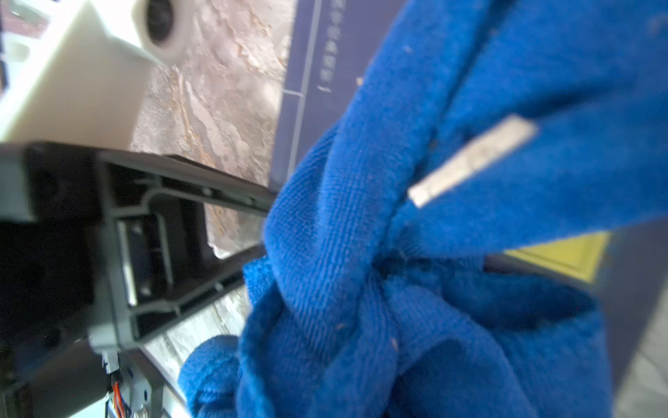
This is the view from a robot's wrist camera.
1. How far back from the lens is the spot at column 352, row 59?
10.2 centimeters.
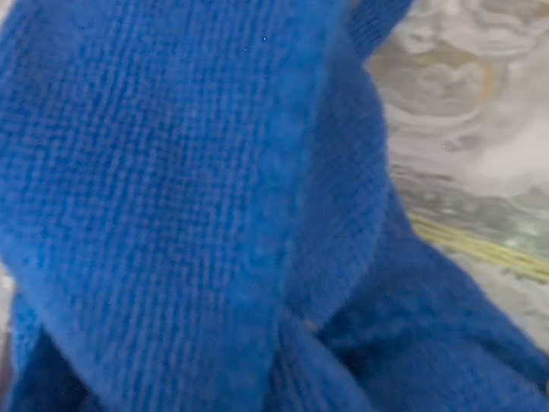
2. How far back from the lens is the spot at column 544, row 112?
12.0 centimeters.
